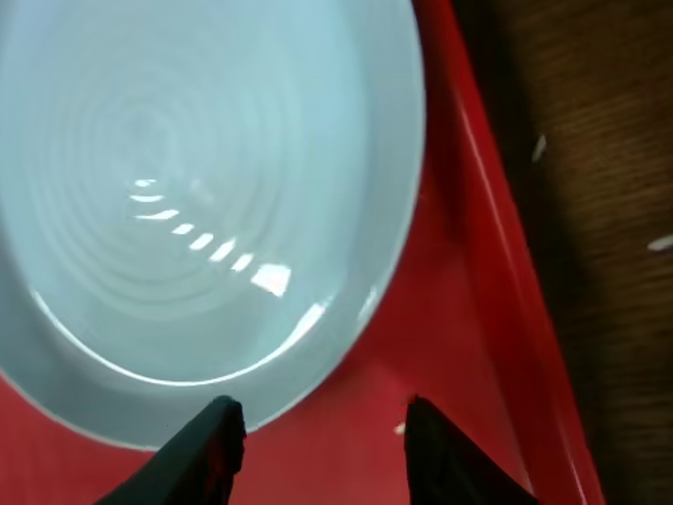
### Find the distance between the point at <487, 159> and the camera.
Close to 0.105 meters.

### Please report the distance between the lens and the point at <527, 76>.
Roughly 0.116 meters.

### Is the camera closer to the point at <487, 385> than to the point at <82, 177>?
yes

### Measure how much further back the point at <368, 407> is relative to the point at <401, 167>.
Roughly 0.024 meters.

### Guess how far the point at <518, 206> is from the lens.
The depth is 0.121 meters.

